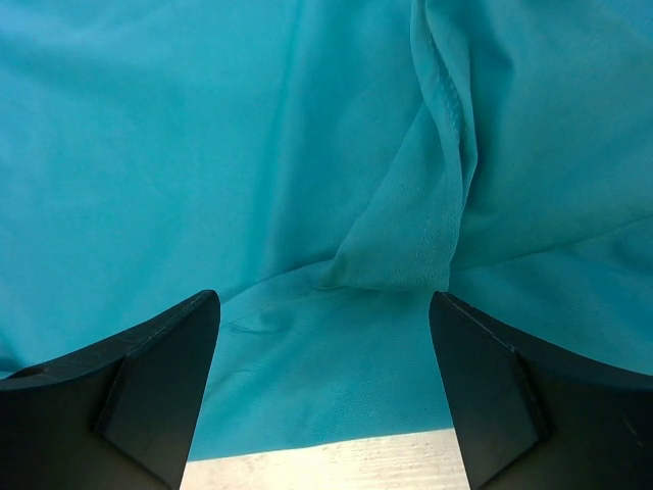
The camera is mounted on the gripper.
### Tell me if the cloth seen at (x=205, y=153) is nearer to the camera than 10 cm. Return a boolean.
False

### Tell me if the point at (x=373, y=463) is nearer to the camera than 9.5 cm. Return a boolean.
False

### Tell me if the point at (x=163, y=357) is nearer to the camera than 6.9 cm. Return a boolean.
False

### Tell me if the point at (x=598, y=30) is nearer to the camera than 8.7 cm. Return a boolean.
False

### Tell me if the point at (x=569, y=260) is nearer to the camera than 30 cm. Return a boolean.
True

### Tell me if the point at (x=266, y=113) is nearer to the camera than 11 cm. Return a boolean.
False

